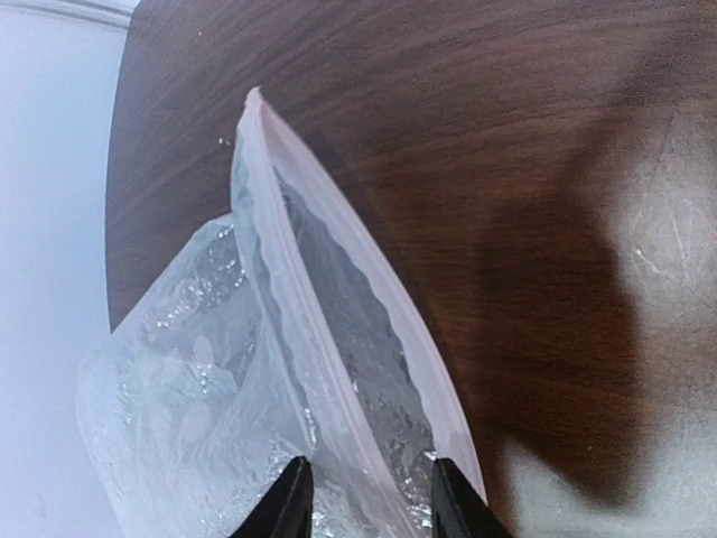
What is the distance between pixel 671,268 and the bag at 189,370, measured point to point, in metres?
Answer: 0.242 m
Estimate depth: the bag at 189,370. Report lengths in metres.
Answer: 0.213 m
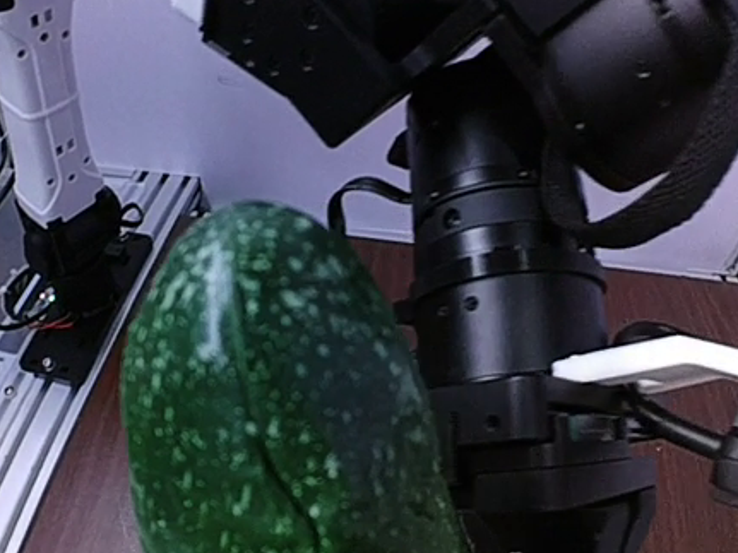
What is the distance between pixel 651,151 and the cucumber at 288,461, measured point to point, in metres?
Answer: 0.119 m
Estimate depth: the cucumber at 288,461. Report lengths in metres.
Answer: 0.057 m
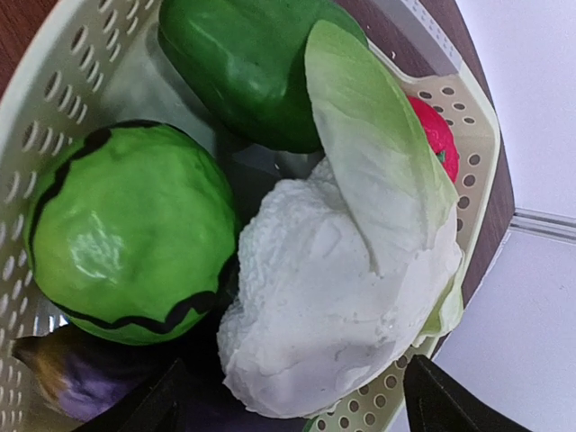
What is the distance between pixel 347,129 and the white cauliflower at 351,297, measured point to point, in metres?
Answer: 0.049 m
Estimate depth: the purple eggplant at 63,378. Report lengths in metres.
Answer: 0.083 m
